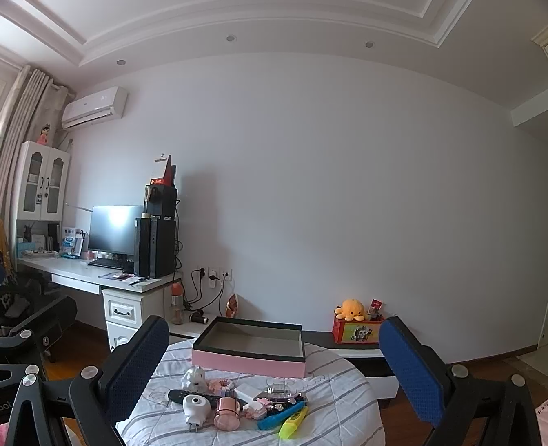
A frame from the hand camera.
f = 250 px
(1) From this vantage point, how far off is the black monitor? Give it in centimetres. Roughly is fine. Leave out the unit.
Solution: 158
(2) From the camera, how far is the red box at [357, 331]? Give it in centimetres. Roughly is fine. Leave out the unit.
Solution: 137
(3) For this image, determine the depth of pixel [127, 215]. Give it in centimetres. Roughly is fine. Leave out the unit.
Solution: 158
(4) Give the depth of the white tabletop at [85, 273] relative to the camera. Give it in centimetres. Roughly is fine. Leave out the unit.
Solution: 124
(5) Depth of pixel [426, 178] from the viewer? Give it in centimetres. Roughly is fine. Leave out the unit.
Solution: 163
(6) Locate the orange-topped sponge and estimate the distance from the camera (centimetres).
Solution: Not in the image.
